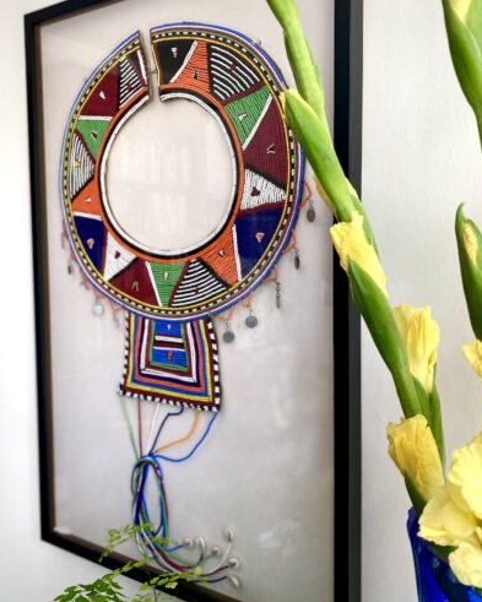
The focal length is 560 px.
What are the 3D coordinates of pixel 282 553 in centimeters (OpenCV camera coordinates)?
(5, 29, 65)

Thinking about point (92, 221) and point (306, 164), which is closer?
point (306, 164)

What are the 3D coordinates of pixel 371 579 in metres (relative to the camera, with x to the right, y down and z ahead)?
(0.14, 0.30, 0.61)

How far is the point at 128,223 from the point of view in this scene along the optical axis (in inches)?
29.7

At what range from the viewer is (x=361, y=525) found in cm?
61

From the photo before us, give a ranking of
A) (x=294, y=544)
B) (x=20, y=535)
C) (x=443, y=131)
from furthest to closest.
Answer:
(x=20, y=535)
(x=294, y=544)
(x=443, y=131)

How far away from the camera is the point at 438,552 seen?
1.12 ft

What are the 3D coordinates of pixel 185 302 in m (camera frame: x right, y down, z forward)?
(-0.07, 0.00, 0.70)

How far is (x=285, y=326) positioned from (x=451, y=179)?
0.23 m

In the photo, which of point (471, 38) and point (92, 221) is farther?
point (92, 221)

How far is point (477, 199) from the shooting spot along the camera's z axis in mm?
522

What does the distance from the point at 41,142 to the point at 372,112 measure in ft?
1.69

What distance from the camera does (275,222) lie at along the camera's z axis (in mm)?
621

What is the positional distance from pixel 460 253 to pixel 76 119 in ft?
2.05

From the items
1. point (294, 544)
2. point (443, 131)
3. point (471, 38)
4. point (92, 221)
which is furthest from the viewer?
point (92, 221)

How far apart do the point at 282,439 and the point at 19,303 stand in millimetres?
513

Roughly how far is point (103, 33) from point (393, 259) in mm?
504

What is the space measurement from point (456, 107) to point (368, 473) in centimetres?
39

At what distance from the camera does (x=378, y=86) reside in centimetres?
57

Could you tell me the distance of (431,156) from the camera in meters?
0.54

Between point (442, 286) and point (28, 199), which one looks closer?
point (442, 286)

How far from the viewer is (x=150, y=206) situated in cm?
73

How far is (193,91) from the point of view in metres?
0.67
